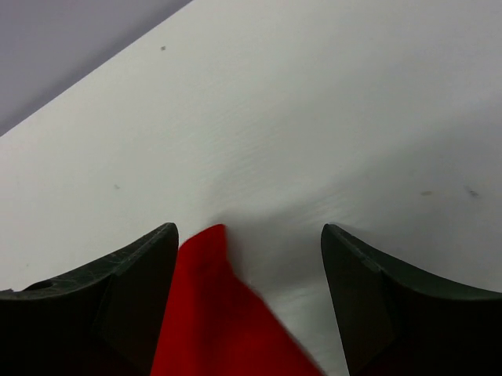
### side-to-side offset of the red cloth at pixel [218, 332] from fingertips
I'd say 14 mm left.

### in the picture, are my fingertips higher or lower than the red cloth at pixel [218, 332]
In the picture, the fingertips appear higher than the red cloth at pixel [218, 332].

